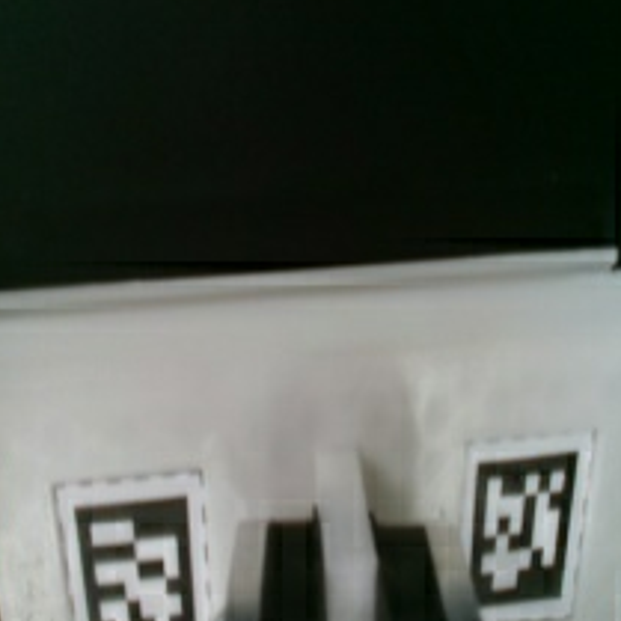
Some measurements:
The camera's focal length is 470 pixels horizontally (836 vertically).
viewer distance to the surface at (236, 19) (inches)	3.7
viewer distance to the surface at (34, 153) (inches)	3.8
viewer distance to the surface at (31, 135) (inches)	3.8
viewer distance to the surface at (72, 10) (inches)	3.6
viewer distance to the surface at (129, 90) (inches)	3.8
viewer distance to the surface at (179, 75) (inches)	3.8
